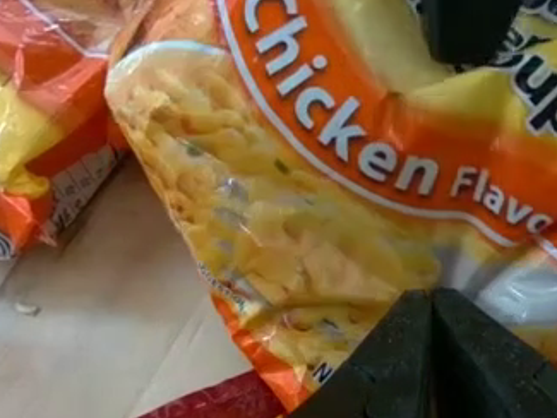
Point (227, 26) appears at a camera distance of 4 inches.
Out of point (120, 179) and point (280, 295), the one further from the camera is point (120, 179).
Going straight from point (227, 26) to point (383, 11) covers 1 inch.
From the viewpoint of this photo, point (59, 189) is 5 inches away.
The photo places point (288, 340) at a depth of 4 inches.
